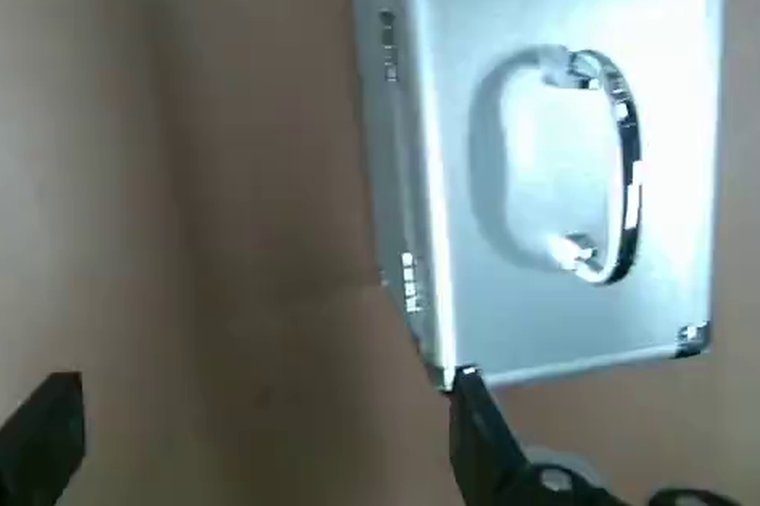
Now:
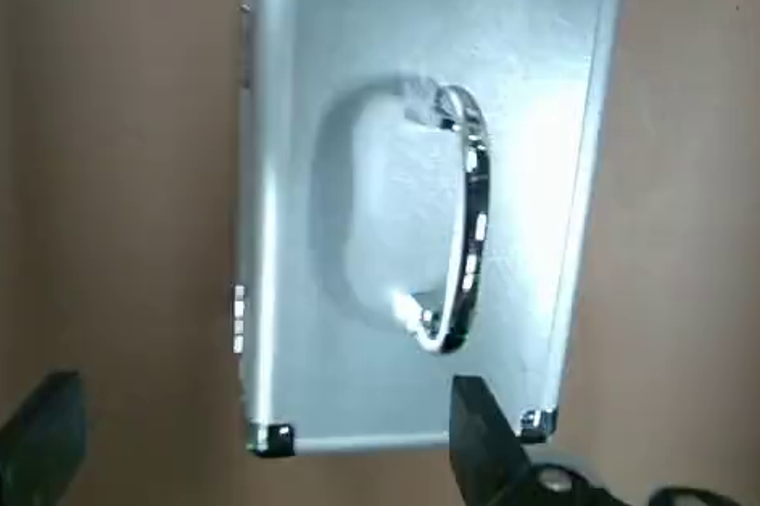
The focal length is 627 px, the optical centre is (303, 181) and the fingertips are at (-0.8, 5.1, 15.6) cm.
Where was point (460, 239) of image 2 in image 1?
[620, 182]
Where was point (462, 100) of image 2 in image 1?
[599, 61]
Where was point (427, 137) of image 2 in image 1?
[565, 98]
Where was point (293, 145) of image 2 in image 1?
[446, 124]
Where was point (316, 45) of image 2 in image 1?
[458, 35]
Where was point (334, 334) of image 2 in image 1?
[502, 281]
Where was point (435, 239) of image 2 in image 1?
[583, 185]
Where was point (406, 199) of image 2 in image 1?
[552, 154]
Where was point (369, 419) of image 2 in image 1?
[541, 351]
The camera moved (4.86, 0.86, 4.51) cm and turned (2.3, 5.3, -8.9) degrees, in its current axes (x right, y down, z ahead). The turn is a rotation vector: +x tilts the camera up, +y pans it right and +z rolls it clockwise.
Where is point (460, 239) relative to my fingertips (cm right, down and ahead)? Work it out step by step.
Match in image 1: (620, 182)
Lens distortion: small
Corrected for the turn = (620, 182) rotated by (-2.3, -5.3, 8.9) degrees = (545, 249)
Shift in x = 545 - 460 = 85 px
Pixels from centre = 545 - 303 = 242 px
Depth = (focal length * move right - pixels from centre * move ahead) / shift = (627 * 4.86 - 242 * 4.51) / 85 = (3047.22 - 1091.42) / 85 = 1955.8 / 85 = 23.0 cm
Right of the camera = (x - centre x) * depth / focal length = (460 - 303) * 23.0 / 627 = 5.8 cm
Down from the camera = (y - centre y) * depth / focal length = (239 - 181) * 23.0 / 627 = 2.1 cm
From the fingertips = (right, down, depth) - fingertips = (5.8, 2.1, 23.0) - (-0.8, 5.1, 15.6) = (6.6, -3.0, 7.4) cm
Would the fingertips close on that exact spot? no
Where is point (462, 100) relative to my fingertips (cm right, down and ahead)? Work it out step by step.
Match in image 1: (599, 61)
Lens distortion: small
Corrected for the turn = (599, 61) rotated by (-2.3, -5.3, 8.9) degrees = (542, 132)
Shift in x = 542 - 462 = 80 px
Pixels from centre = 542 - 303 = 239 px
Depth = (focal length * move right - pixels from centre * move ahead) / shift = (627 * 4.86 - 239 * 4.51) / 80 = (3047.22 - 1077.89) / 80 = 1969.33 / 80 = 24.6 cm
Right of the camera = (x - centre x) * depth / focal length = (462 - 303) * 24.6 / 627 = 6.2 cm
Down from the camera = (y - centre y) * depth / focal length = (100 - 181) * 24.6 / 627 = -3.2 cm
From the fingertips = (right, down, depth) - fingertips = (6.2, -3.2, 24.6) - (-0.8, 5.1, 15.6) = (7.0, -8.3, 9.0) cm
Would the fingertips close on that exact spot? no
